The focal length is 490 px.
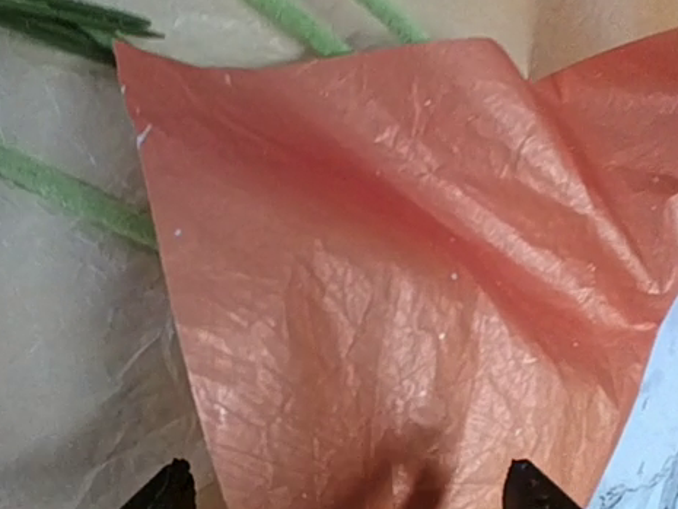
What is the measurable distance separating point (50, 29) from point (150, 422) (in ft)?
0.366

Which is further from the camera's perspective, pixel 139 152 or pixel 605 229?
pixel 605 229

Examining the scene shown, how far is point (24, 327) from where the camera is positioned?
0.338 feet

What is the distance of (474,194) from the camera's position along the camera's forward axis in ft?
0.455

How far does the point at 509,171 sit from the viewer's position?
139 mm

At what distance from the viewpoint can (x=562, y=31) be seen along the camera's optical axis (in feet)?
0.610

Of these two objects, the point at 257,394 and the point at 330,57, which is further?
the point at 330,57

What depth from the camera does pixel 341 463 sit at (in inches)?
4.56

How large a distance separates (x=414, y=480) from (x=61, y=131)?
132 millimetres

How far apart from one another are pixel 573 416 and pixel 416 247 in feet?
0.254

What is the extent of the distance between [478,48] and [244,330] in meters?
0.107

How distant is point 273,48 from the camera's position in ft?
0.453

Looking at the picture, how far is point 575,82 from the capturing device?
15.9 centimetres

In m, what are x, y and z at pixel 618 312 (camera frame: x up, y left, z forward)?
(-0.021, -0.096, 0.150)

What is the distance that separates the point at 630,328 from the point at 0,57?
8.74 inches

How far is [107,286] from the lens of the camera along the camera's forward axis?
11.2 centimetres

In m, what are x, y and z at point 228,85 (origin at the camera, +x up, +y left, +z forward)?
(0.045, 0.030, 0.123)

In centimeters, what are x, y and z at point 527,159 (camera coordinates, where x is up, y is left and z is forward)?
(2.8, -5.7, 13.9)

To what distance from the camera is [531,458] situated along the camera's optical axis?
0.134 metres

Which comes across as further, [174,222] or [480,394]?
[480,394]

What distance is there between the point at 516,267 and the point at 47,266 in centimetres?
13.0
